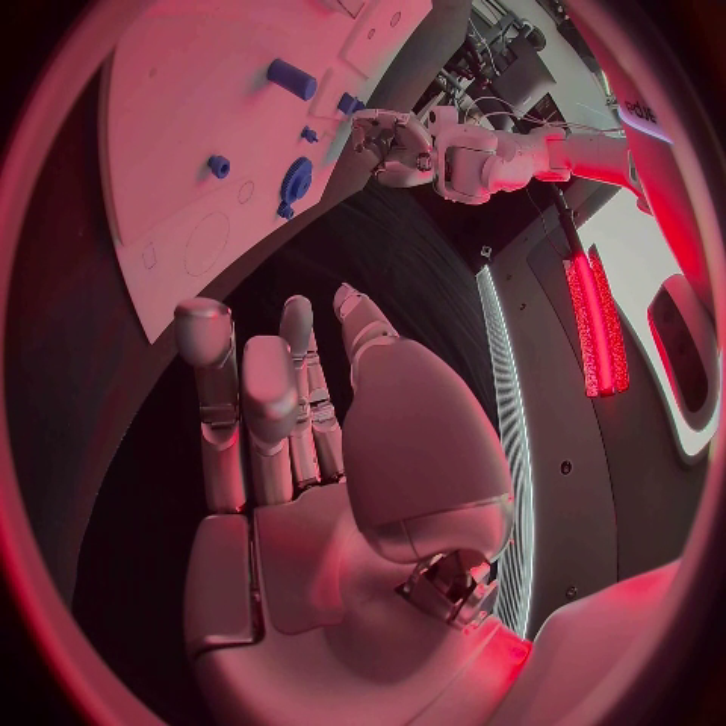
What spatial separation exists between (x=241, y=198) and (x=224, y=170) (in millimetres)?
85

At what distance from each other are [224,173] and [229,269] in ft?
0.63

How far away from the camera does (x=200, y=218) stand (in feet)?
0.46

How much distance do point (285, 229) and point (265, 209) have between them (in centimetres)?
14.7

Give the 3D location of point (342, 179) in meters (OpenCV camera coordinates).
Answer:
(-0.040, -0.399, 0.466)

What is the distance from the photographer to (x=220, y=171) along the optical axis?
103mm

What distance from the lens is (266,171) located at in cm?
18.7

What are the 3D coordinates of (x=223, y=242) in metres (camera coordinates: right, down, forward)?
(-0.164, -0.117, 0.200)

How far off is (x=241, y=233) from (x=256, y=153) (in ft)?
0.32

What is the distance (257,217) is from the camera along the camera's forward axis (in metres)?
0.24

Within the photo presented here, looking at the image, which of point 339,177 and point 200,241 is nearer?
point 200,241

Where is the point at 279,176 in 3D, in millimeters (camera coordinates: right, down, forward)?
(-104, -198, 215)

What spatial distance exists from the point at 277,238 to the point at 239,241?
15.7 centimetres

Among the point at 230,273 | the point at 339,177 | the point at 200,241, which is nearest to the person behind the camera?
the point at 200,241

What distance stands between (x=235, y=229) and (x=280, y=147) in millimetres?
97

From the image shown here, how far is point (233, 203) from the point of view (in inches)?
6.83

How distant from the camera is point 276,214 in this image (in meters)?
0.28

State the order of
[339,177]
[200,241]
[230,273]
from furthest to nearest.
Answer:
[339,177], [230,273], [200,241]

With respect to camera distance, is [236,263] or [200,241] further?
[236,263]

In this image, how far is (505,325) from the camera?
2055 millimetres

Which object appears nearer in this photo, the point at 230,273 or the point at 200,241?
the point at 200,241

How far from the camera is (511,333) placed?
6.369 feet

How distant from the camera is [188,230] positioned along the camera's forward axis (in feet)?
0.44
